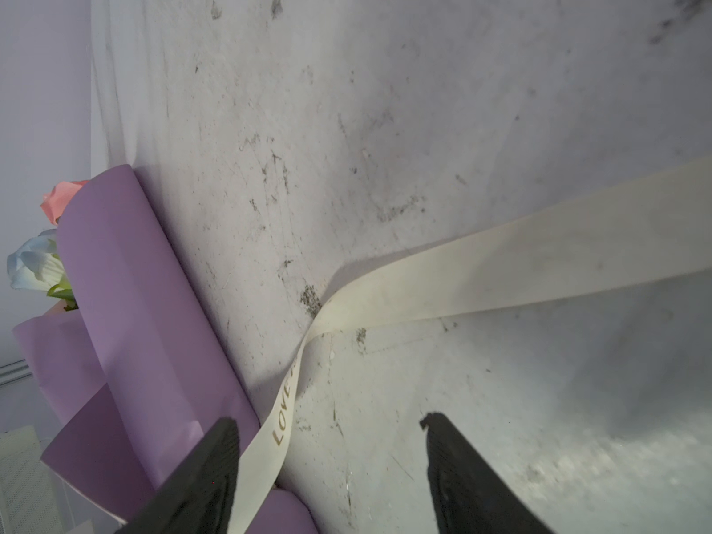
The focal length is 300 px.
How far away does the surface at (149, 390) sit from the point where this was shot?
Approx. 18.8 centimetres.
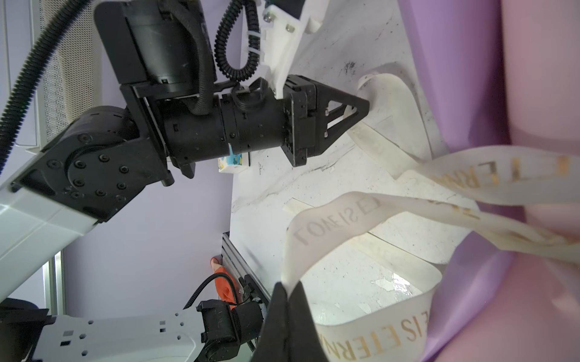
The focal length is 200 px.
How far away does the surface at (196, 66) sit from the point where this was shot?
Approx. 14.7 centimetres.
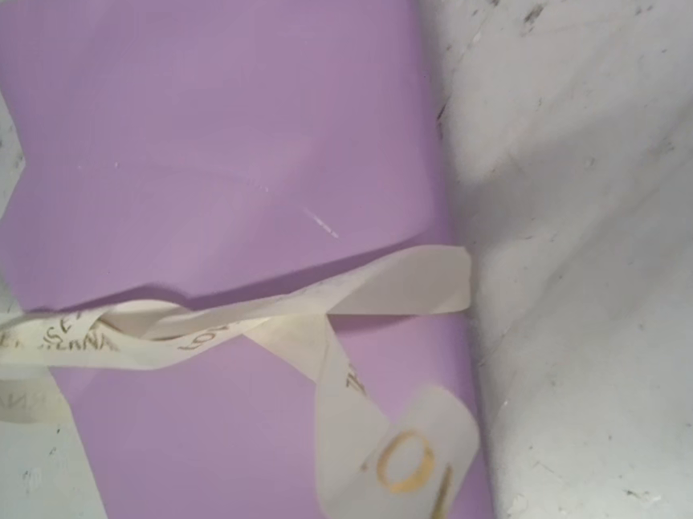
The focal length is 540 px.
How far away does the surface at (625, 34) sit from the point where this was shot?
Approx. 20.8 centimetres.
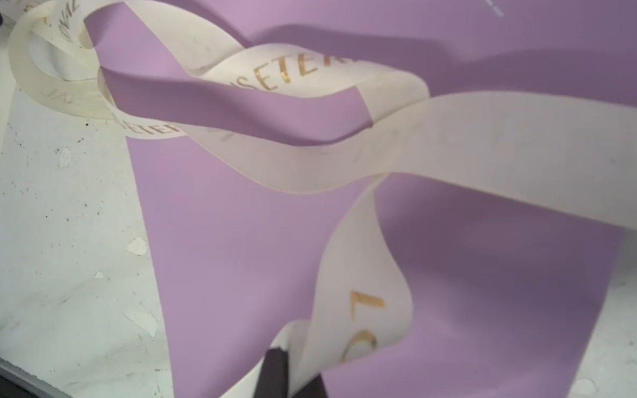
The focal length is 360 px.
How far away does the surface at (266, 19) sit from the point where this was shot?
Approx. 13.4 centimetres.
